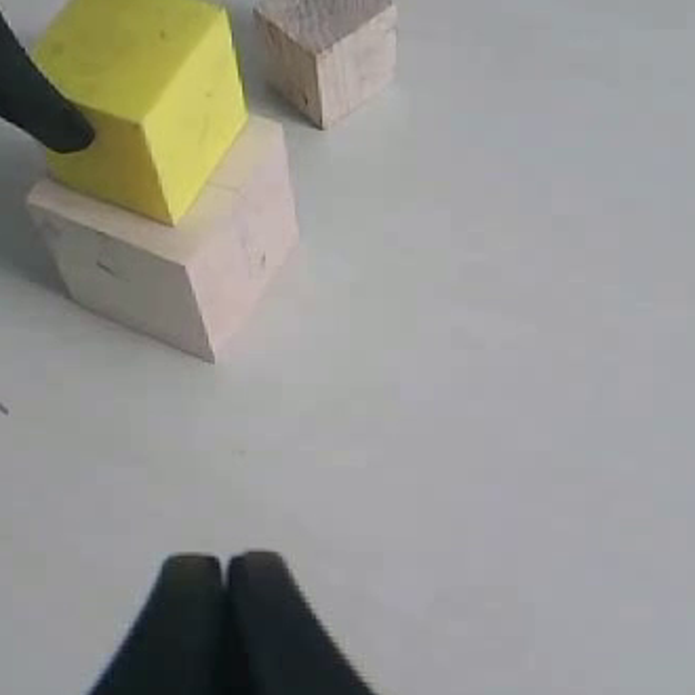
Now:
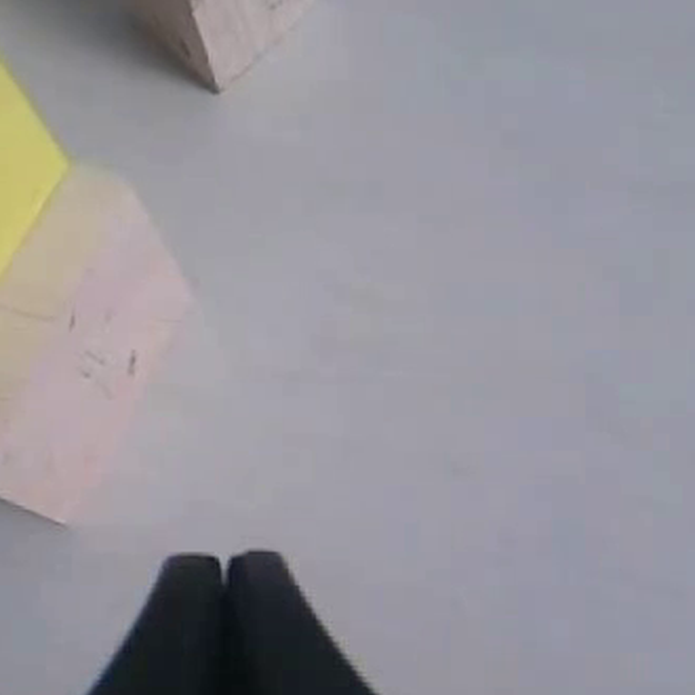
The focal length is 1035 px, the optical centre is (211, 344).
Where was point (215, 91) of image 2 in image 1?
[321, 128]
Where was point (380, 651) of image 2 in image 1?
[407, 433]
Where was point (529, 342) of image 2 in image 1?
[511, 270]
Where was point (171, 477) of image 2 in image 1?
[281, 337]
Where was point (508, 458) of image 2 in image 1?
[494, 331]
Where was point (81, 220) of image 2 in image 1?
[255, 147]
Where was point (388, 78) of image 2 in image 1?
[432, 125]
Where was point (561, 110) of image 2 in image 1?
[538, 146]
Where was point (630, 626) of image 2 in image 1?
[563, 422]
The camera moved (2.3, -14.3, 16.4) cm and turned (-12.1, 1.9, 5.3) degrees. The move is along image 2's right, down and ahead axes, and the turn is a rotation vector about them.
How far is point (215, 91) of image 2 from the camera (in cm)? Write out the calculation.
In image 1: (321, 128)
Lens distortion: small
Corrected for the turn = (321, 128) rotated by (12.1, -1.9, -5.3) degrees = (261, -122)
Disparity in y = -122 - 91 = -213 px
Pixels from centre = -122 - 344 = -466 px
Depth = (focal length * move down - pixels from centre * move ahead) / disparity = (1035 * (-14.3) - (-466) * 16.4) / (-213) = (-14800.5 - (-7642.4)) / (-213) = -7158.1 / (-213) = 33.6 cm
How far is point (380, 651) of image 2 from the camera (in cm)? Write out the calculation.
In image 1: (407, 433)
Lens distortion: small
Corrected for the turn = (407, 433) rotated by (12.1, -1.9, -5.3) degrees = (370, 197)
Disparity in y = 197 - 651 = -454 px
Pixels from centre = 197 - 344 = -147 px
Depth = (focal length * move down - pixels from centre * move ahead) / disparity = (1035 * (-14.3) - (-147) * 16.4) / (-454) = (-14800.5 - (-2410.8)) / (-454) = -12389.7 / (-454) = 27.3 cm
